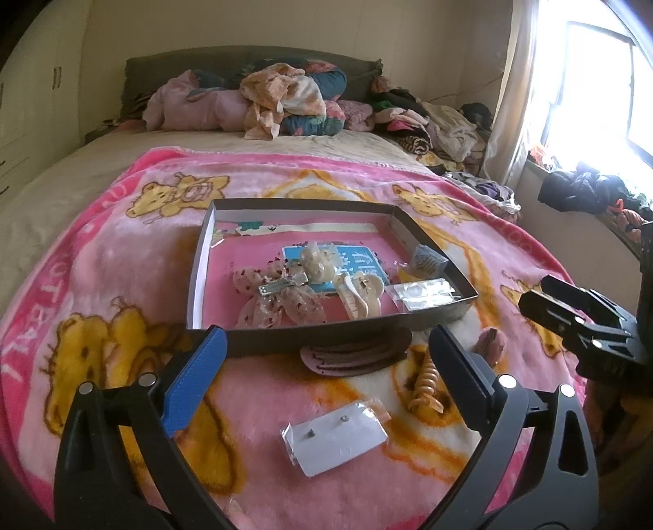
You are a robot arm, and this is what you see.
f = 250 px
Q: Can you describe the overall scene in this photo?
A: A bed in a bright bedroom is covered with a pink blanket printed with yellow cartoon animals, and a shallow tray of hair accessories and small packets rests on it. Black gripper jaws reach in from the bottom and right edges. Piles of fabric and clothing sit at the head of the bed and near the window.
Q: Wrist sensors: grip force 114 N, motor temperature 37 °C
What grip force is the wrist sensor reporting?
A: 114 N
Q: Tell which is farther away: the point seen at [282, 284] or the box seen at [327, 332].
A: The point seen at [282, 284] is farther.
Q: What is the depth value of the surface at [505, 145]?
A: Approximately 1.360m.
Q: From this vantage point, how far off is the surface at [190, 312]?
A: 0.177m from the camera.
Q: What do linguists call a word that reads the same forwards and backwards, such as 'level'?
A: It is called a palindrome.
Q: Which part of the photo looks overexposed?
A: The window at the upper right.
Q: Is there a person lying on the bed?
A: No, nobody is lying there.
